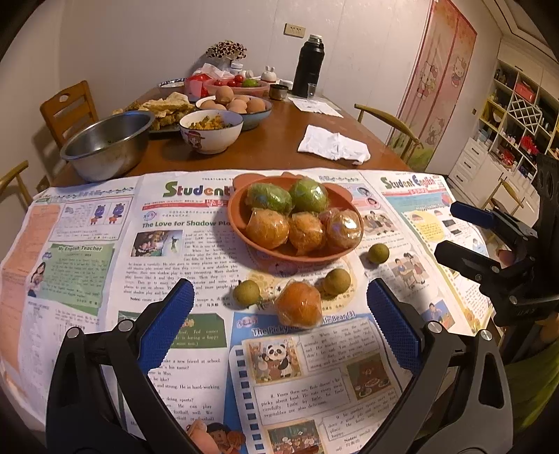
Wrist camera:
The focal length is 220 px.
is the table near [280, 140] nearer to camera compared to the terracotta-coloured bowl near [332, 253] No.
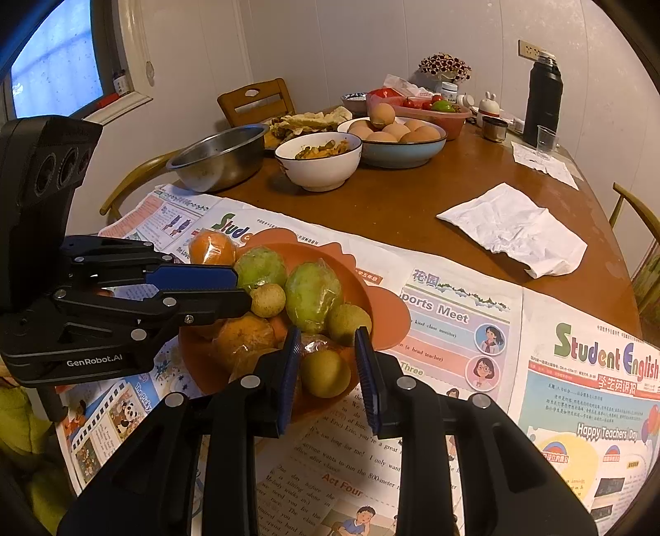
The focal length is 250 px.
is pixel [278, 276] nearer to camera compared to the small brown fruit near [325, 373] No.
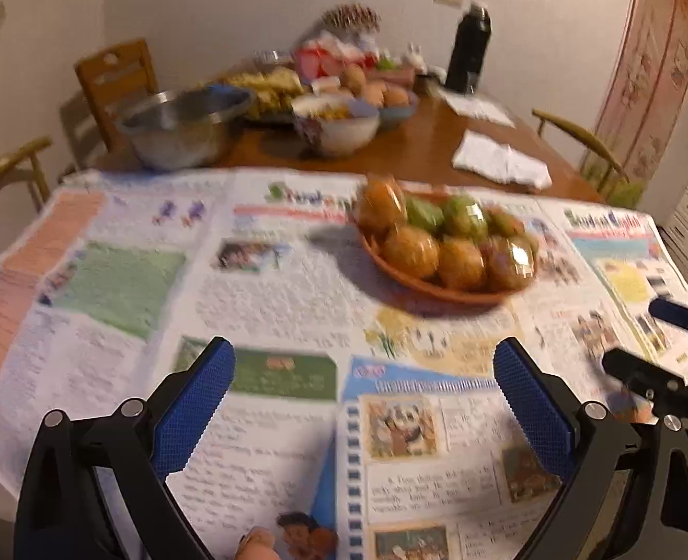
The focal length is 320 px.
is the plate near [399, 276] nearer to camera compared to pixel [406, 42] Yes.
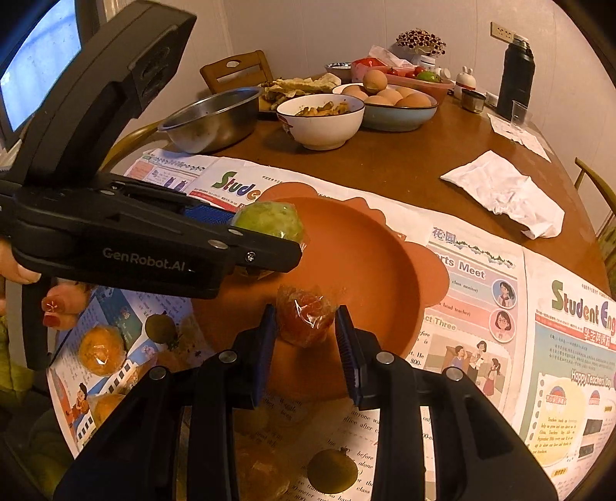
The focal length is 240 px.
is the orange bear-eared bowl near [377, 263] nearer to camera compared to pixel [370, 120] Yes.
